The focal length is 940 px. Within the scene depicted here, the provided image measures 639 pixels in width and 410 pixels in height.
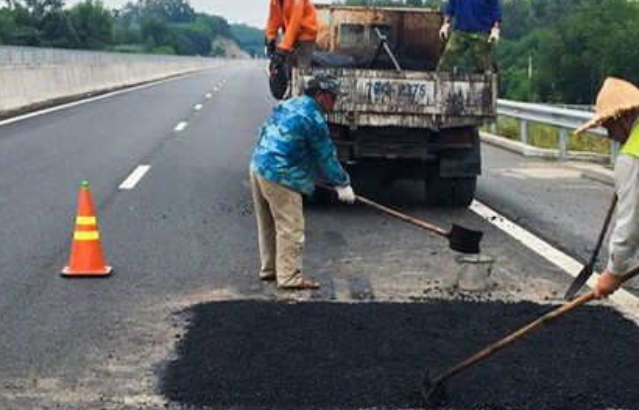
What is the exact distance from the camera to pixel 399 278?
21.9 feet

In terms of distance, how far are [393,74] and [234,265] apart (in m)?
3.08

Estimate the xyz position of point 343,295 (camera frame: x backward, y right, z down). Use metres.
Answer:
(-6.20, 0.16, 0.59)

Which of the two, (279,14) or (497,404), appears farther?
(279,14)

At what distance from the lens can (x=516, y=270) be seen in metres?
6.92

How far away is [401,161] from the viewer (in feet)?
31.9

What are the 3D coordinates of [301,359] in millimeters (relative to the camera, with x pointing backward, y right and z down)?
(-4910, -91, 793)

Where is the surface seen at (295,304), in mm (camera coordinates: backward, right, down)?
(-5961, -150, 624)

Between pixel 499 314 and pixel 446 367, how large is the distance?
1.05 m

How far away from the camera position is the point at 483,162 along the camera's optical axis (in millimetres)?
14133

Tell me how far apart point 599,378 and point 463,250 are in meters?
1.59

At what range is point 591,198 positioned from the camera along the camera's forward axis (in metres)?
10.6

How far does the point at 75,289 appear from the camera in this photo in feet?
20.6

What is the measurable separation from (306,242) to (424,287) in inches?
68.1

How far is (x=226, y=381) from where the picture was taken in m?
4.61

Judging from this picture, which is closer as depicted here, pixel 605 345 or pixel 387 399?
pixel 387 399

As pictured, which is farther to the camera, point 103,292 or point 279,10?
point 279,10

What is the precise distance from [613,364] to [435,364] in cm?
93

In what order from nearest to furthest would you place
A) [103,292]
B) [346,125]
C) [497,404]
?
[497,404]
[103,292]
[346,125]

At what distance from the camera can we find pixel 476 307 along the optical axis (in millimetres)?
5887

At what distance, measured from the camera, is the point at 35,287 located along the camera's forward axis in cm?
629

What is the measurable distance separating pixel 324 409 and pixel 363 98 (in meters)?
5.27

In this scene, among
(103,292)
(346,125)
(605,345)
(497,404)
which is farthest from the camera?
(346,125)
